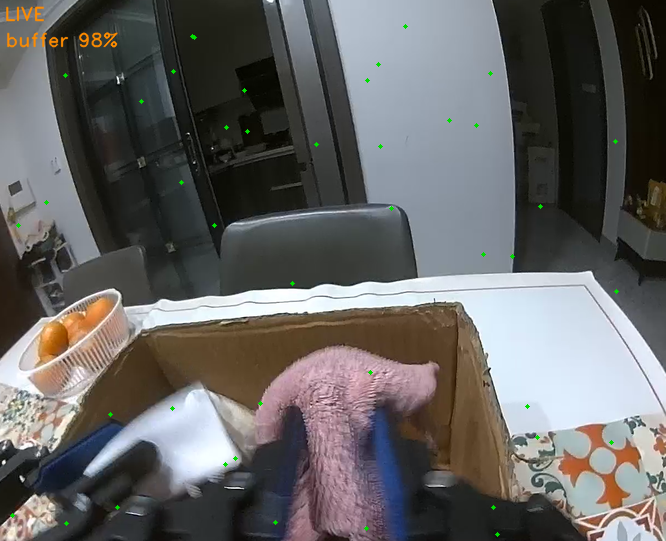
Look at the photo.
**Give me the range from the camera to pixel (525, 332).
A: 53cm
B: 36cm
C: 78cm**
B

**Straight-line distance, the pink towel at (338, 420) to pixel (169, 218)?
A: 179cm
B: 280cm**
A

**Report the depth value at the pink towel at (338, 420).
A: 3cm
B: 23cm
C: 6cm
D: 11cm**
D

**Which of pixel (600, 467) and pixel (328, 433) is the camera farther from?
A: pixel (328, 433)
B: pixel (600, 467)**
B

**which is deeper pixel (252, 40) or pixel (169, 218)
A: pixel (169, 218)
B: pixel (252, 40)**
B

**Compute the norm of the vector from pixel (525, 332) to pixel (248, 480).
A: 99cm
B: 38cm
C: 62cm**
B

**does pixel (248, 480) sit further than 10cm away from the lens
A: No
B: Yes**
A

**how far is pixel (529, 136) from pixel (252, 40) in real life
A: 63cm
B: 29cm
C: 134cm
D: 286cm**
D

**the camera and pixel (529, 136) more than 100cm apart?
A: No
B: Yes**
B

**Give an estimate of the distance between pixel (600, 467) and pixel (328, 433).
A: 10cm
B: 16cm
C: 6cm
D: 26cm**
D

